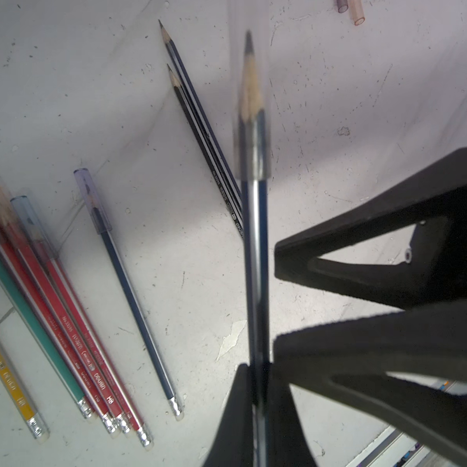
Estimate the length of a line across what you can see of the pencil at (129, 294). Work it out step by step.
Real size ≈ 20.0 cm
Edges: (79, 169), (180, 419)
Size in pixels = sqrt((180 - 79)^2 + (419 - 169)^2) = 270 px
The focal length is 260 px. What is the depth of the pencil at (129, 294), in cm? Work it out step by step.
Depth = focal length * real size / size in pixels = 260 * 20.0 / 270 = 19.3 cm
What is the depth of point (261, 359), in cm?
8.4
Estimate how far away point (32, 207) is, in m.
0.191
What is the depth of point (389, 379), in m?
0.076
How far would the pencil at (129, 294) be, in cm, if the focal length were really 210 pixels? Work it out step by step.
Depth = focal length * real size / size in pixels = 210 * 20.0 / 270 = 15.6 cm
